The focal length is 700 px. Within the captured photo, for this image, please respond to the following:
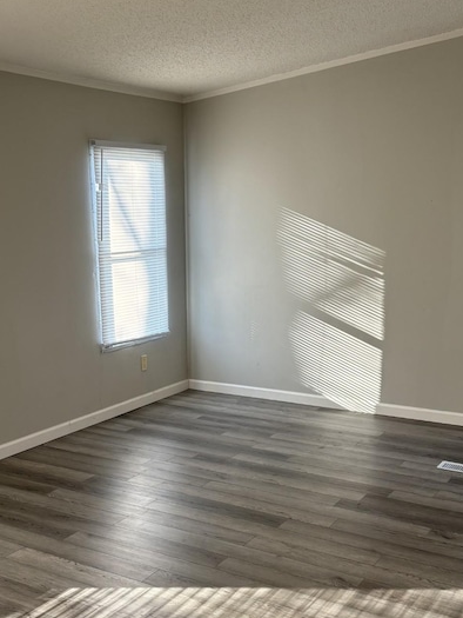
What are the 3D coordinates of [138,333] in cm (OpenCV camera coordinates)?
(-74, 20, 552)

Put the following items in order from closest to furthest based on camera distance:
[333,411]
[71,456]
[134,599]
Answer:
1. [134,599]
2. [71,456]
3. [333,411]

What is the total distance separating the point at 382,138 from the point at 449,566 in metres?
3.09

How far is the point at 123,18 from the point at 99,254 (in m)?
1.84

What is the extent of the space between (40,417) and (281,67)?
2.96m

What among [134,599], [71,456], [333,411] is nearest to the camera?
[134,599]

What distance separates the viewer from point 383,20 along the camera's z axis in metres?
4.13

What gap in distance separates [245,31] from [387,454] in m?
2.60

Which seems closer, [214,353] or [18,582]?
[18,582]

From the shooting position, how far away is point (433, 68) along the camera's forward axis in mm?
4777

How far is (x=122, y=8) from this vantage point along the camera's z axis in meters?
3.50

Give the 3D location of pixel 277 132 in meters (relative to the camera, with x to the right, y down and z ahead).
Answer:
(0.35, -1.32, 5.46)

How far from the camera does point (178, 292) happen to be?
19.7 ft

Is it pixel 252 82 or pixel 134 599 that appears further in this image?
pixel 252 82

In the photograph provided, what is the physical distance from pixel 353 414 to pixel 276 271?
127 centimetres

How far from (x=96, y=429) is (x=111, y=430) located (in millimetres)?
115

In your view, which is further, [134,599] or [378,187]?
[378,187]

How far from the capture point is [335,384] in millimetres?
5379

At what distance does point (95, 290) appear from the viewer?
508cm

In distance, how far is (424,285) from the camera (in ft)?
16.1

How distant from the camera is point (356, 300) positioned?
519 centimetres

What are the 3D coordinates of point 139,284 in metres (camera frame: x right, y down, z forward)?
(-0.73, -0.19, 5.51)

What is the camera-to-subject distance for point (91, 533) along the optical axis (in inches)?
128
